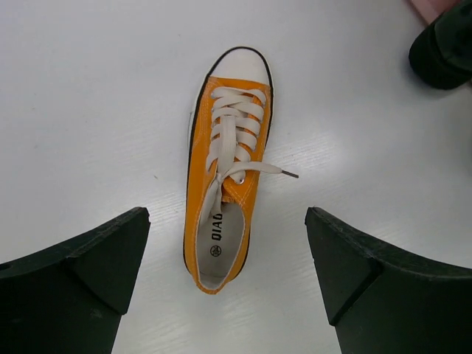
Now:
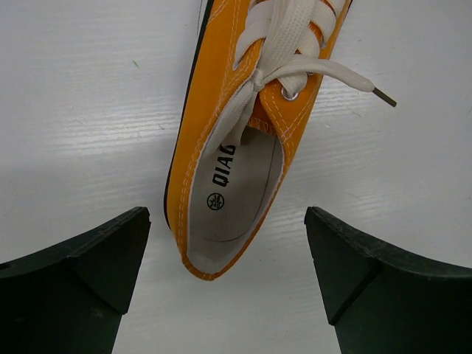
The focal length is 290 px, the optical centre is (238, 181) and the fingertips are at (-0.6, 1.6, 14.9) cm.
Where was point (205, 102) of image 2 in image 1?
[196, 193]
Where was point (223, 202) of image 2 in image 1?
[220, 250]
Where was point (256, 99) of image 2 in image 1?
[221, 187]
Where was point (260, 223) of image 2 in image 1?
[242, 257]
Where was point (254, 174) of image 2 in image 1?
[237, 230]
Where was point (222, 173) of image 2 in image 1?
[216, 232]
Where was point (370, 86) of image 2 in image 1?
[279, 170]
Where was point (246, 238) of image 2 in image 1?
[232, 266]
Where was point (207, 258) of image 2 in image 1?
[212, 283]
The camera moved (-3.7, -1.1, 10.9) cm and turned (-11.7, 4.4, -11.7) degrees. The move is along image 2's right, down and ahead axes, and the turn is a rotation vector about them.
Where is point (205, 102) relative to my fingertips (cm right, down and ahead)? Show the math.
In image 1: (196, 193)
Lens distortion: small
With the camera's turn undone = (196, 193) rotated by (11.7, -4.4, 11.7) degrees = (177, 122)
Parallax in x = 177 - 205 = -28 px
Pixels from centre = 177 - 238 = -61 px
Depth = (focal length * move right - pixels from centre * move ahead) / parallax = (290 * (-3.7) - (-61) * 10.9) / (-28) = (-1073 - (-664.9)) / (-28) = -408.1 / (-28) = 14.6 cm
Right of the camera = (x - centre x) * depth / focal length = (205 - 238) * 14.6 / 290 = -1.7 cm
Down from the camera = (y - centre y) * depth / focal length = (102 - 181) * 14.6 / 290 = -4.0 cm
From the fingertips = (right, down, depth) - fingertips = (-1.7, -4.0, 14.6) - (-0.6, 1.6, 14.9) = (-1.1, -5.6, -0.3) cm
If I closed now, would that point be between the fingertips? no
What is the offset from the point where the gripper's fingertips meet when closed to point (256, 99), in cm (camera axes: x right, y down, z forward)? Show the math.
In image 1: (221, 187)
Lens distortion: small
With the camera's turn undone = (221, 187) rotated by (11.7, -4.4, 11.7) degrees = (203, 121)
Parallax in x = 203 - 256 = -53 px
Pixels from centre = 203 - 238 = -35 px
Depth = (focal length * move right - pixels from centre * move ahead) / parallax = (290 * (-3.7) - (-35) * 10.9) / (-53) = (-1073 - (-381.5)) / (-53) = -691.5 / (-53) = 13.0 cm
Right of the camera = (x - centre x) * depth / focal length = (256 - 238) * 13.0 / 290 = 0.8 cm
Down from the camera = (y - centre y) * depth / focal length = (99 - 181) * 13.0 / 290 = -3.7 cm
From the fingertips = (right, down, depth) - fingertips = (0.8, -3.7, 13.0) - (-0.6, 1.6, 14.9) = (1.4, -5.3, -1.9) cm
If I closed now, would that point be between the fingertips? no
